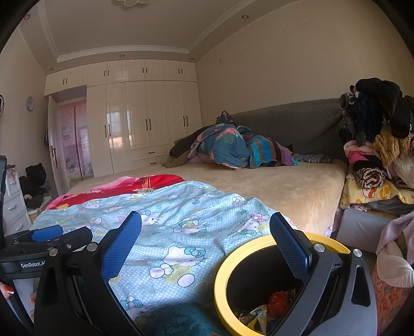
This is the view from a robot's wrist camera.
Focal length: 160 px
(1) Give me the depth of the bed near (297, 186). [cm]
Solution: 67.4
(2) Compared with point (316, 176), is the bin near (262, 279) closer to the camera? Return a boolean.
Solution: True
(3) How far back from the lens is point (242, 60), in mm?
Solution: 2101
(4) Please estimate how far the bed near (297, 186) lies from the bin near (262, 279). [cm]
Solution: 56.2
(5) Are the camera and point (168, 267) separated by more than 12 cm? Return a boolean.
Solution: True
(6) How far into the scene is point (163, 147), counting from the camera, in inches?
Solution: 119.6
